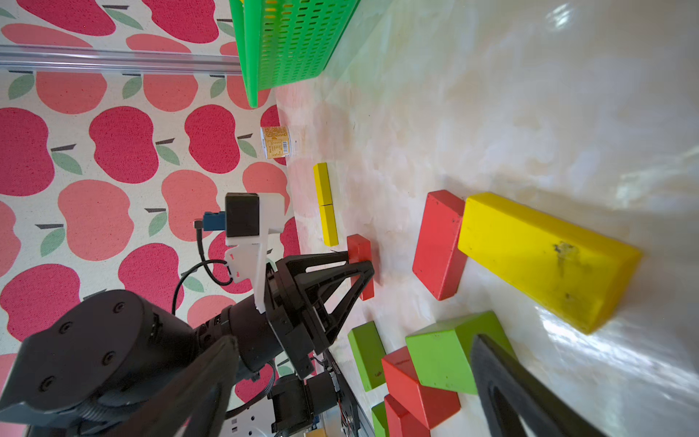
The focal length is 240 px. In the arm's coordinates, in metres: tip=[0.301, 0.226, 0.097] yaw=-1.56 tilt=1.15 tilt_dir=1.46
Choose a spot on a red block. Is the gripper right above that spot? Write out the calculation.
Red block: at (440, 260)
Where the gripper would land: (508, 289)
Error right in the image: about -0.034 m
Error up in the image: about 0.001 m
Image right, in the arm's axes = (cos(yaw), sin(yaw)) = (cos(-1.56), sin(-1.56)) = (0.011, -1.000)
Image up, in the arm's axes = (-sin(yaw), cos(yaw)) = (1.000, 0.011)
Move = error right * image right + error up * image up = -0.034 * (0.011, -1.000) + 0.001 * (1.000, 0.011) = (0.001, 0.034) m
Target = tip + move = (0.301, 0.226) + (0.001, 0.034) = (0.302, 0.260) m
Length of the move = sqrt(0.001^2 + 0.034^2) = 0.034 m
Lined up (within 0.02 m)? 0.034 >= 0.02, so no
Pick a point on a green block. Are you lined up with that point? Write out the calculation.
Green block: at (365, 342)
Where the gripper would land: (508, 289)
Error right in the image: about -0.129 m
Error up in the image: about -0.154 m
Image right, in the arm's axes = (cos(yaw), sin(yaw)) = (cos(-1.56), sin(-1.56)) = (0.011, -1.000)
Image up, in the arm's axes = (-sin(yaw), cos(yaw)) = (1.000, 0.011)
Move = error right * image right + error up * image up = -0.129 * (0.011, -1.000) + (-0.154) * (1.000, 0.011) = (-0.155, 0.127) m
Target = tip + move = (0.301, 0.226) + (-0.155, 0.127) = (0.146, 0.353) m
Length of the move = sqrt((-0.155)^2 + 0.127^2) = 0.200 m
Lined up (within 0.02 m)? 0.200 >= 0.02, so no
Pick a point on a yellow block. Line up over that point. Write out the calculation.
Yellow block: at (571, 267)
Where the gripper would land: (508, 289)
Error right in the image: about 0.027 m
Error up in the image: about 0.032 m
Image right, in the arm's axes = (cos(yaw), sin(yaw)) = (cos(-1.56), sin(-1.56)) = (0.011, -1.000)
Image up, in the arm's axes = (-sin(yaw), cos(yaw)) = (1.000, 0.011)
Move = error right * image right + error up * image up = 0.027 * (0.011, -1.000) + 0.032 * (1.000, 0.011) = (0.032, -0.027) m
Target = tip + move = (0.301, 0.226) + (0.032, -0.027) = (0.333, 0.199) m
Length of the move = sqrt(0.032^2 + (-0.027)^2) = 0.042 m
Lined up before moving (within 0.02 m)? 0.042 >= 0.02, so no
